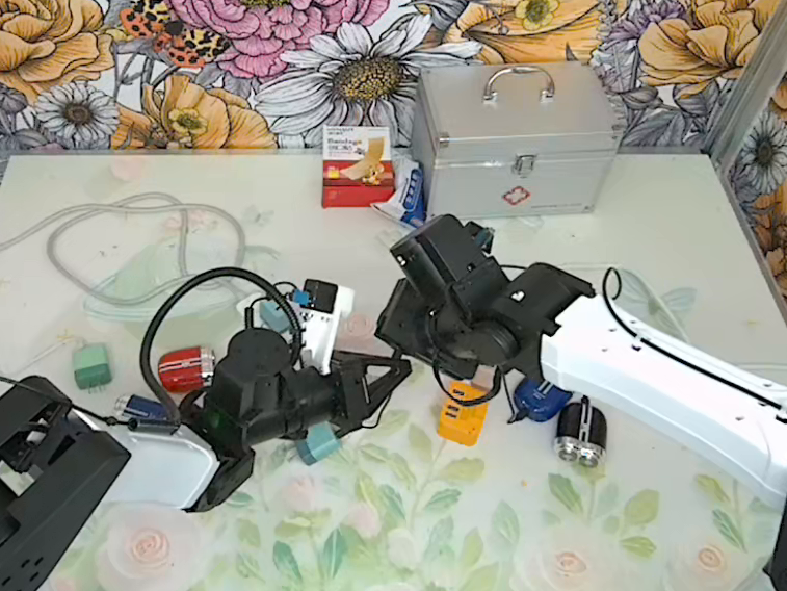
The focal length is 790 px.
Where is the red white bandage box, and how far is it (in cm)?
(358, 166), 117.5 cm
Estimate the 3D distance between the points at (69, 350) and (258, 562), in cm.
36.1
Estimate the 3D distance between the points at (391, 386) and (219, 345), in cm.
26.6
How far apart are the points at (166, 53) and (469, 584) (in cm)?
78.8
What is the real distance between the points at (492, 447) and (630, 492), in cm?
15.8
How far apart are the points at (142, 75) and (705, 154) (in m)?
0.887
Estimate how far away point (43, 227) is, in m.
1.153
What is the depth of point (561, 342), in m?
0.564
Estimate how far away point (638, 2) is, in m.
1.074
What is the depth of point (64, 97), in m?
1.197
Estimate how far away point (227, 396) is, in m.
0.707
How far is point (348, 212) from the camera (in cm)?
116.4
